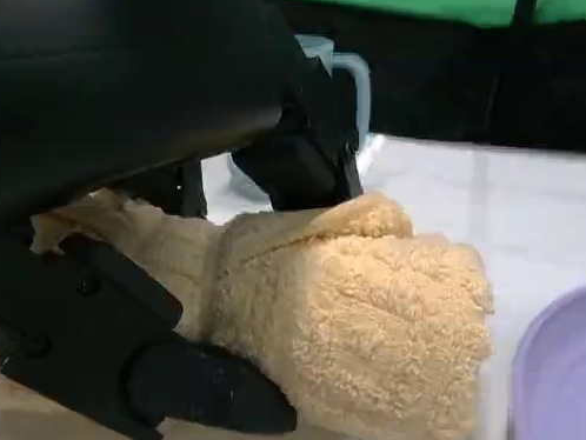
Q: Am I right that the spot at pixel column 384, row 124 is closer to the camera than the spot at pixel column 392, row 170, or not? Reply YES or NO.
A: NO
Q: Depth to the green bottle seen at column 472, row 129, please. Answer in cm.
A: The camera can't see the green bottle from here.
Q: Camera distance of the towel seen at column 378, row 313? Answer in cm.
A: 9.9 centimeters
Q: Where along the depth axis is the spot at pixel column 419, row 150, counting from the camera? Answer in cm.
A: 41.2 centimeters
